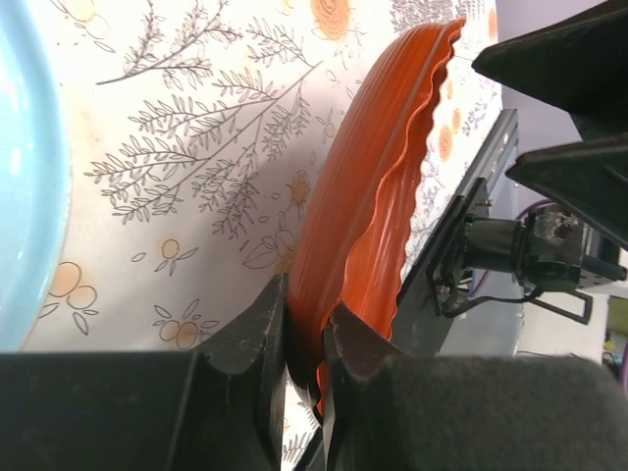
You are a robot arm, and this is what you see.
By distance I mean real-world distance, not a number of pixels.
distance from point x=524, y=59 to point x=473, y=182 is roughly 300 mm
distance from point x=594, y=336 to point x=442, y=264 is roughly 2296 mm
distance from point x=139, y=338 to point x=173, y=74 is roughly 111 mm
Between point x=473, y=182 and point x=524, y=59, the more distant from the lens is point x=473, y=182.
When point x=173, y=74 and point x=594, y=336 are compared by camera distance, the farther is point x=594, y=336.
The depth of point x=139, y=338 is 160 mm.
